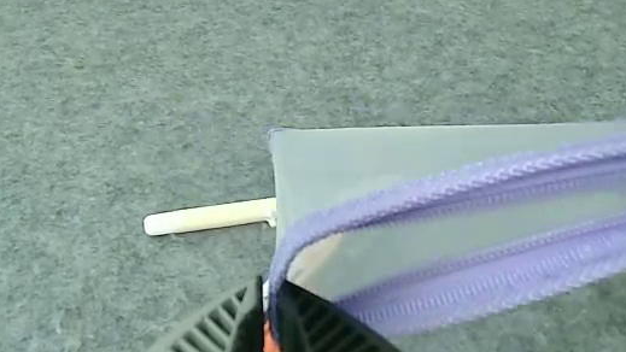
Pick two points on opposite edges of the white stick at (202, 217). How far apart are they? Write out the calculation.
Physical span ≈ 6.8 cm
Opposite edges: (142, 222), (275, 212)
Span in the image = √((275 − 142)² + (222 − 212)²) = 133 px
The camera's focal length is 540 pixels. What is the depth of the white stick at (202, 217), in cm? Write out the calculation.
Depth = focal length × physical span / span in the image = 540 × 6.8 / 133 = 27.6 cm
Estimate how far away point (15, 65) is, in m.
0.350
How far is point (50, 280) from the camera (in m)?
0.262
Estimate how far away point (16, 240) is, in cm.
27.4
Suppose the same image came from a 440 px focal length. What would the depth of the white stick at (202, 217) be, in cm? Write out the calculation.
Depth = focal length × physical span / span in the image = 440 × 6.8 / 133 = 22.5 cm
